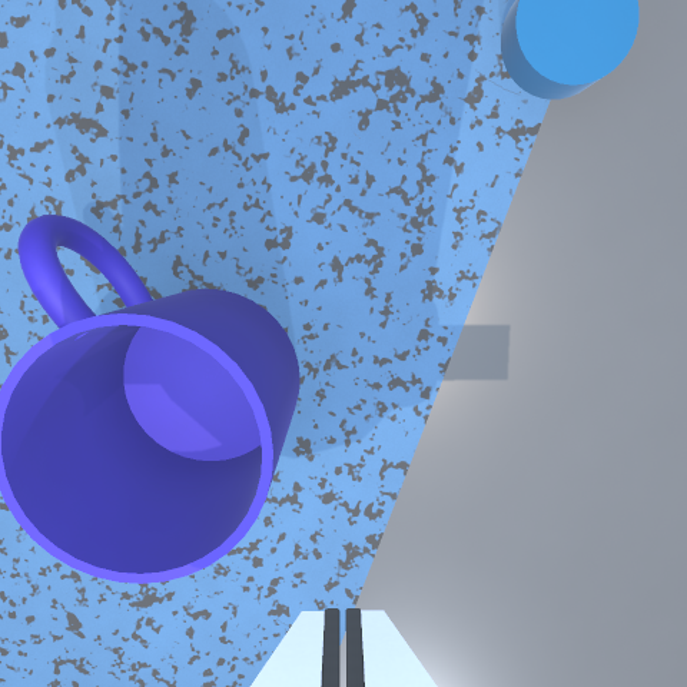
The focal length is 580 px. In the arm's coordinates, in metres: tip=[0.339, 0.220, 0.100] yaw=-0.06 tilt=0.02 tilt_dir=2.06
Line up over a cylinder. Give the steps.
Cylinder: pixel (566, 43)
Spot straight below the gripper: (345, 397)
Gap right in the picture ~ 0.078 m
Gap up in the picture ~ 0.134 m
Picture right, in the arm's axes = (cos(yaw), sin(yaw)) = (cos(-0.06), sin(-0.06)) = (0.998, -0.060)
Picture up, in the arm's axes = (-sin(yaw), cos(yaw)) = (0.060, 0.998)
Move = gap right * picture right + gap up * picture up = 0.078 * (0.998, -0.060) + 0.134 * (0.060, 0.998) = (0.086, 0.129) m
Goal = tip + move = (0.339, 0.220) + (0.086, 0.129) = (0.425, 0.349) m
Length of the move = sqrt(0.086**2 + 0.129**2) = 0.155 m
Lined up to begin with (within 0.02 m)? 0.155 >= 0.02, so no
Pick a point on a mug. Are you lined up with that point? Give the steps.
Mug: pixel (139, 418)
Spot straight below the gripper: (345, 397)
Gap right in the picture ~ -0.087 m
Gap up in the picture ~ -0.007 m
Picture right, in the arm's axes = (cos(yaw), sin(yaw)) = (cos(-0.06), sin(-0.06)) = (0.998, -0.060)
Picture up, in the arm's axes = (-sin(yaw), cos(yaw)) = (0.060, 0.998)
Move = gap right * picture right + gap up * picture up = -0.087 * (0.998, -0.060) + (-0.007) * (0.060, 0.998) = (-0.087, -0.002) m
Goal = tip + move = (0.339, 0.220) + (-0.087, -0.002) = (0.252, 0.218) m
Length of the move = sqrt((-0.087)**2 + (-0.002)**2) = 0.087 m
Lined up (within 0.02 m)? 0.087 >= 0.02, so no
